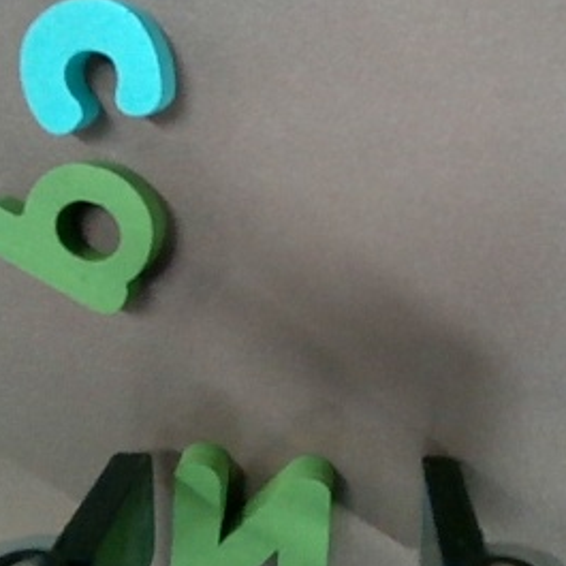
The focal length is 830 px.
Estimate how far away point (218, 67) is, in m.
0.14
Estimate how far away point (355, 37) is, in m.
0.14
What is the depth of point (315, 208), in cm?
14.7
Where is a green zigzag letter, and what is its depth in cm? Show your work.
Location: (283, 522)
Endpoints: (174, 531), (327, 542)
Apparent size = sqrt((327 - 174)^2 + (542 - 531)^2) = 153 px
True size: about 2.9 cm
Depth = focal length * true size / apparent size = 830 * 2.9 / 153 = 15.7 cm
